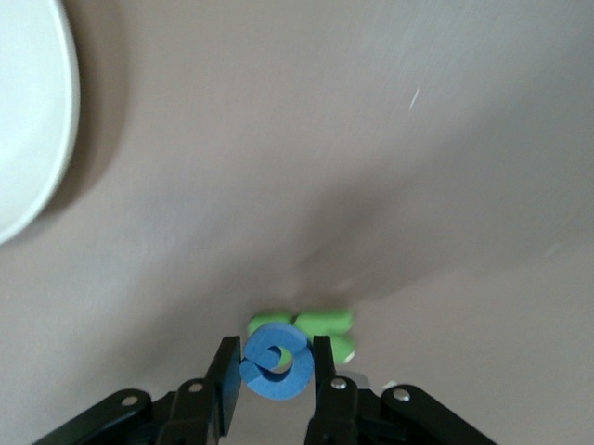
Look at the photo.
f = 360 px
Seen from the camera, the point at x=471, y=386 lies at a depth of 20.7 cm.
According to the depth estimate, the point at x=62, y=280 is 22.1 cm from the camera.
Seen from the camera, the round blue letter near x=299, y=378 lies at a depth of 15.1 cm.
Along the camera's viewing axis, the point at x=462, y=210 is 18.0 cm out.
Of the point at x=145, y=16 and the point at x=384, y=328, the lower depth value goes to the point at x=145, y=16.
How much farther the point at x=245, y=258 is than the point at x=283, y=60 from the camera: 3.1 cm.
